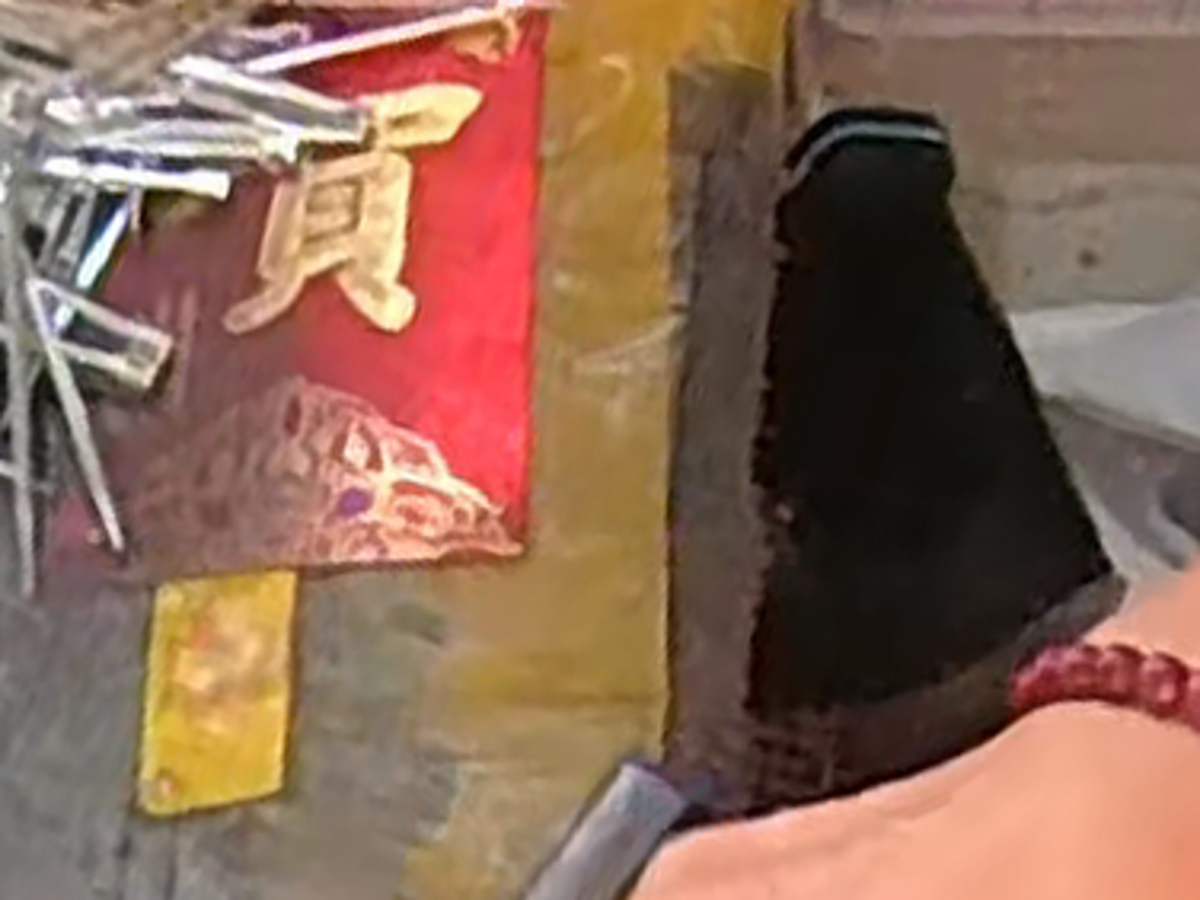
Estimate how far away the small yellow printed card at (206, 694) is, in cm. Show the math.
Opposite edges: (220, 577), (210, 813)
Real size: about 4.1 cm
Apparent size = sqrt((220 - 210)^2 + (813 - 577)^2) = 236 px
Focal length: about 2320 px
Depth = focal length * real size / apparent size = 2320 * 4.1 / 236 = 40.3 cm
